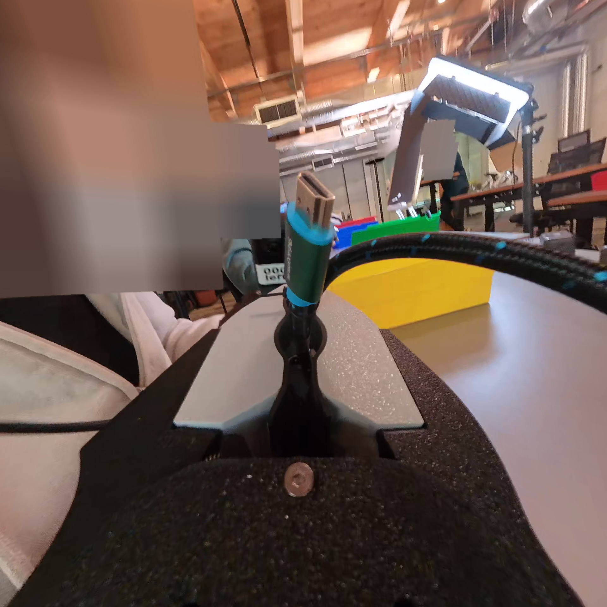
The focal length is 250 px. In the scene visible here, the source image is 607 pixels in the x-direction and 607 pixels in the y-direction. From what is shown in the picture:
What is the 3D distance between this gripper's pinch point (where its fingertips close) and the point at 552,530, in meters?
0.199

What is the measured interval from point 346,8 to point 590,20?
12.057ft

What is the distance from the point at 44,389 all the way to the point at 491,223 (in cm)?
366.1

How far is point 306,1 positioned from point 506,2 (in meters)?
2.996

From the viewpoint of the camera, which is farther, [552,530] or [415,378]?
[552,530]

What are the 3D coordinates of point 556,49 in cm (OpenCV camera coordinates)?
(369.1, -370.1, 371.5)

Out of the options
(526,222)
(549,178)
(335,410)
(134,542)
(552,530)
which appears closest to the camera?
(134,542)

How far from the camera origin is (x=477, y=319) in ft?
1.281

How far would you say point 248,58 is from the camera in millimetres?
3750

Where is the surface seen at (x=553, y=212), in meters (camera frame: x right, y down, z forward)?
(1.891, -0.691, 1.930)

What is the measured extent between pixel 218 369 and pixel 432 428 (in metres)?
0.061

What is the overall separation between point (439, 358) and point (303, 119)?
497.7 centimetres

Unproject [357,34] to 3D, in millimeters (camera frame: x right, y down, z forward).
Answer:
(801, -3989, 3782)

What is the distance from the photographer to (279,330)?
96mm

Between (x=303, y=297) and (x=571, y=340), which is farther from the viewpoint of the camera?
(x=571, y=340)

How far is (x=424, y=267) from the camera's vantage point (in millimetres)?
392

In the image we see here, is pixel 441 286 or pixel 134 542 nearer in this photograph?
pixel 134 542

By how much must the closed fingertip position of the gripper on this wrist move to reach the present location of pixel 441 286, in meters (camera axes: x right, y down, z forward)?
(0.225, -0.019, 0.266)

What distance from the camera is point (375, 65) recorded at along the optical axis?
406.6 cm

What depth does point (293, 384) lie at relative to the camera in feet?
0.337

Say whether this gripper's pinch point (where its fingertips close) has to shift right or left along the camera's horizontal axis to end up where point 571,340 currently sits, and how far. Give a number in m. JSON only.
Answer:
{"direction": "right", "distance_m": 0.314}

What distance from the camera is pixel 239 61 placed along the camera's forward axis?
12.289 ft

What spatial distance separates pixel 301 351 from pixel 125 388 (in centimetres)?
18.7

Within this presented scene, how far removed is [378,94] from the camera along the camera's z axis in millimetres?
4127

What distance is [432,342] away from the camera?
0.358 meters

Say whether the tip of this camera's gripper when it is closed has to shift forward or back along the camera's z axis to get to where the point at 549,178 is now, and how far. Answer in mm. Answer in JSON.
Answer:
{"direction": "forward", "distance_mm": 1639}

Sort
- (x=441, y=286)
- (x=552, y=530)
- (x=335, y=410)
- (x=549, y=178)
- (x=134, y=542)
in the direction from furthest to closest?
(x=549, y=178) → (x=441, y=286) → (x=552, y=530) → (x=335, y=410) → (x=134, y=542)
